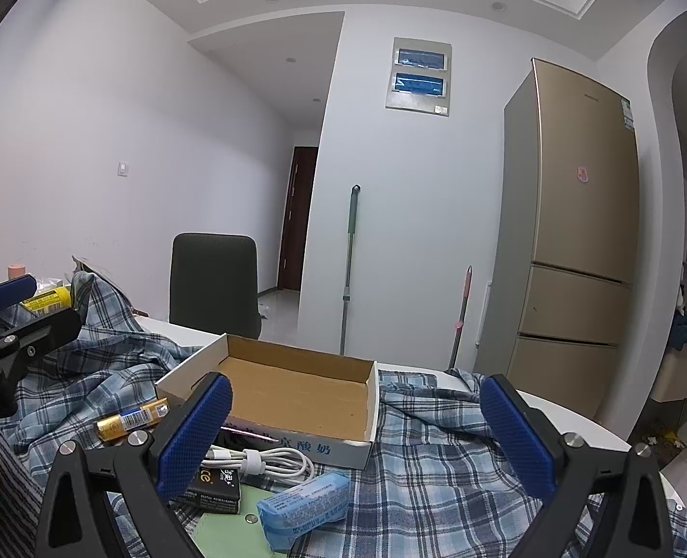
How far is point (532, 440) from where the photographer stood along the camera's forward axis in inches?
2.46

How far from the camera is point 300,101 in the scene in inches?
118.86

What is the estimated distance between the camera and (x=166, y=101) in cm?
159.4

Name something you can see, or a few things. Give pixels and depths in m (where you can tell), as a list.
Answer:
- blue tissue pack (305, 508): 0.149 m
- green pouch (239, 540)

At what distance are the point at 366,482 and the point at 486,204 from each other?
1.386m

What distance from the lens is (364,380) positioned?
0.421 metres

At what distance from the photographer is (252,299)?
1.235 metres

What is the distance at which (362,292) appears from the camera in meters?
1.473

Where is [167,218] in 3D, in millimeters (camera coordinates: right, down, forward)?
(-1381, -483, 1987)

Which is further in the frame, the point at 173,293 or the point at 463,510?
the point at 173,293

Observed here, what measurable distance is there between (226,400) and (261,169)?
12.142ft

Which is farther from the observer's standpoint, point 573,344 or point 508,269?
point 508,269

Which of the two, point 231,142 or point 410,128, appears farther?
point 231,142

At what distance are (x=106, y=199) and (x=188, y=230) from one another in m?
0.961

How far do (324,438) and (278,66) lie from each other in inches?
114.99

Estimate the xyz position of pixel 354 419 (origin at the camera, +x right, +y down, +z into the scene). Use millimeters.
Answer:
(13, 170, 331)

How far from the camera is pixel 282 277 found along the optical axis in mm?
4359

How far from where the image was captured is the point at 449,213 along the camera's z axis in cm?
134.7
